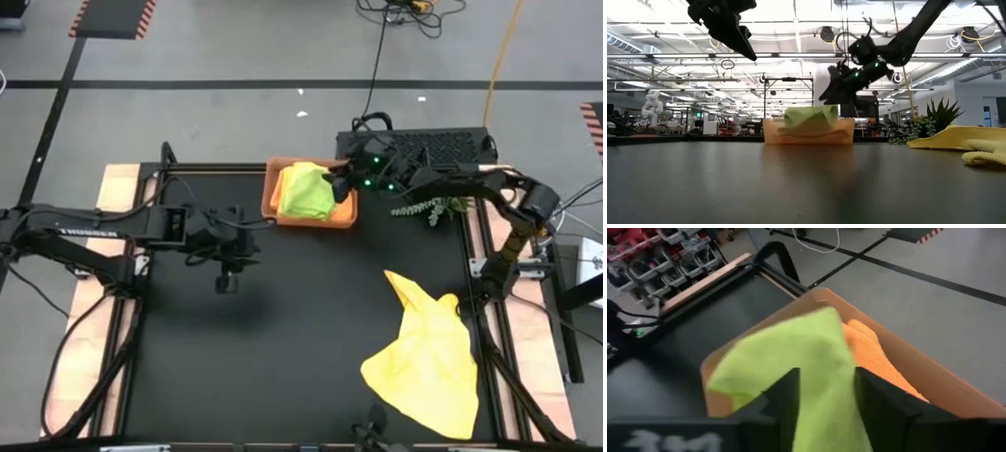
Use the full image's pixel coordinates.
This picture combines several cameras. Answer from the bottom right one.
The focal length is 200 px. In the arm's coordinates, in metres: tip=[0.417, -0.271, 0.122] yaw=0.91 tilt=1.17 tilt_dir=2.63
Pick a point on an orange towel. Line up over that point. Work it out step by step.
Orange towel: pixel (875, 355)
Spot straight below the gripper: (861, 446)
Gap right in the picture ≈ 0.029 m
Gap up in the picture ≈ 0.031 m
Picture right, in the arm's axes = (cos(yaw), sin(yaw)) = (cos(0.91), sin(0.91)) = (0.614, 0.790)
Picture up, in the arm's axes = (-sin(yaw), cos(yaw)) = (-0.790, 0.614)
Move = gap right × picture right + gap up × picture up = 0.029 × (0.614, 0.790) + 0.031 × (-0.790, 0.614) = (-0.007, 0.042) m
Target = tip + move = (0.417, -0.271) + (-0.007, 0.042) = (0.410, -0.229) m
Length of the move = √((-0.007)² + 0.042²) = 0.043 m
Lined up before the move (within 0.02 m)? 0.043 ≥ 0.02, so no
